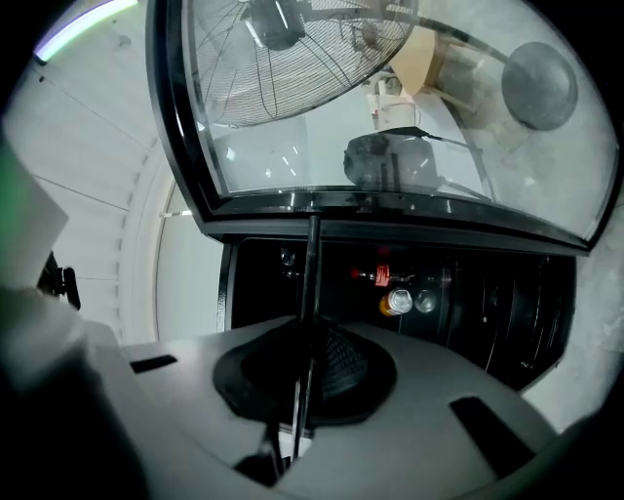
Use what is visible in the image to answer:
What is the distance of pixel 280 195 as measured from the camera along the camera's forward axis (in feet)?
0.495

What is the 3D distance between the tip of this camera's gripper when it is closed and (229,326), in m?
0.175

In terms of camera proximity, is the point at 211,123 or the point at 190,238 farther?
the point at 190,238

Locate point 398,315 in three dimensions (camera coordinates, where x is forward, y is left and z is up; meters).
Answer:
(0.372, -0.253, -0.202)

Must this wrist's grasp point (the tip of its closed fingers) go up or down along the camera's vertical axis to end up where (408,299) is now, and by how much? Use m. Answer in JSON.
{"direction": "down", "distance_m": 0.075}

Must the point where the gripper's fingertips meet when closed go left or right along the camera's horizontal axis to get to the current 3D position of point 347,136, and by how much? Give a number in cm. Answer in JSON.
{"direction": "right", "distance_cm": 4.0}

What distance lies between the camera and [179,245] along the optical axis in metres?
1.039

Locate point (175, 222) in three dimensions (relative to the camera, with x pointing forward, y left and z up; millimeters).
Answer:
(1094, 1287, 234)

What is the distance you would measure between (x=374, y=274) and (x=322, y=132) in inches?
12.69

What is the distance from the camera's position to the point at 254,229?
0.156 meters

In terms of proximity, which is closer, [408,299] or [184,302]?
[408,299]

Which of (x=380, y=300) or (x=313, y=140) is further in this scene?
(x=380, y=300)

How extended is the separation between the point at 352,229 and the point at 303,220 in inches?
1.91

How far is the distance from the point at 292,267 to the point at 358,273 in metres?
0.189

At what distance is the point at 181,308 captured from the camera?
0.954 meters

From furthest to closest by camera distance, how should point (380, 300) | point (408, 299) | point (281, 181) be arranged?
1. point (380, 300)
2. point (408, 299)
3. point (281, 181)

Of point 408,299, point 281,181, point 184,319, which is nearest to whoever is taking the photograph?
point 281,181

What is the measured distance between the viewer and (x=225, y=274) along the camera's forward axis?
0.218 meters

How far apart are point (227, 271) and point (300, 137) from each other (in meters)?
0.215

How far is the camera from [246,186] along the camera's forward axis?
0.517 ft

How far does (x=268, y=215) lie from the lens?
0.505 feet

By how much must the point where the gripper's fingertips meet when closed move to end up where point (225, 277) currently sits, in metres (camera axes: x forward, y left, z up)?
(0.111, 0.133, 0.003)

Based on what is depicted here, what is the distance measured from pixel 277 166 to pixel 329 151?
55mm

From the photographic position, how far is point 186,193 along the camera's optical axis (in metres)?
0.141

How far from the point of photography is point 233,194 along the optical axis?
165 millimetres

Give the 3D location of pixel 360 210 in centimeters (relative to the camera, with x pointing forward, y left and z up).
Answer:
(13.3, -4.6, 3.4)

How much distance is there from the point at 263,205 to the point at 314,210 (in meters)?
0.057
